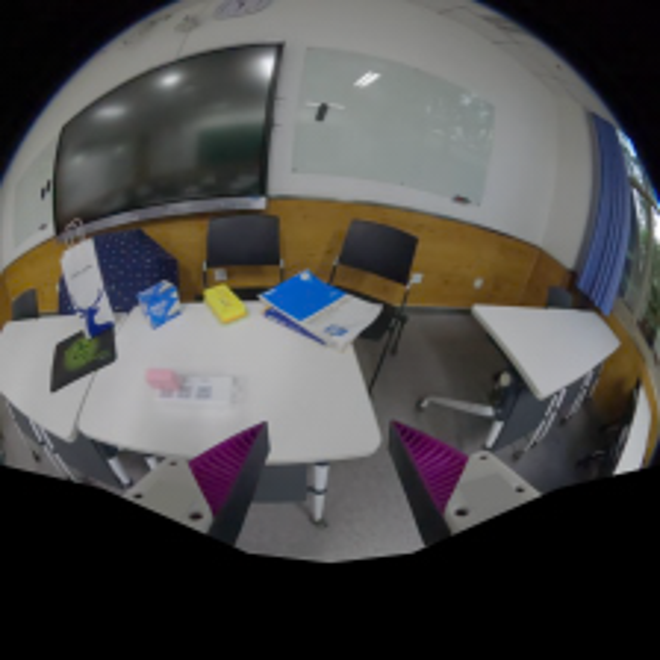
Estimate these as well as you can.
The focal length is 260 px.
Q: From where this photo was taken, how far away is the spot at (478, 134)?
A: 4.1 ft
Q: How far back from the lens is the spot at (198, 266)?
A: 5.4 ft
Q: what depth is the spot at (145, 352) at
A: 1.8 ft
